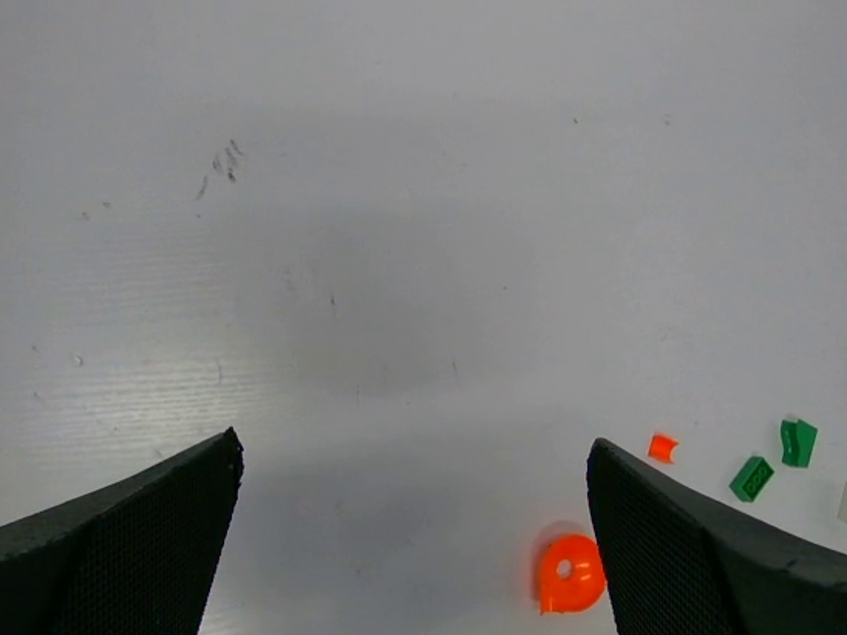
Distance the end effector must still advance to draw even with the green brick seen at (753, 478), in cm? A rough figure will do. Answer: About 14cm.
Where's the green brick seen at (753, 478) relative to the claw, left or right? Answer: Right.
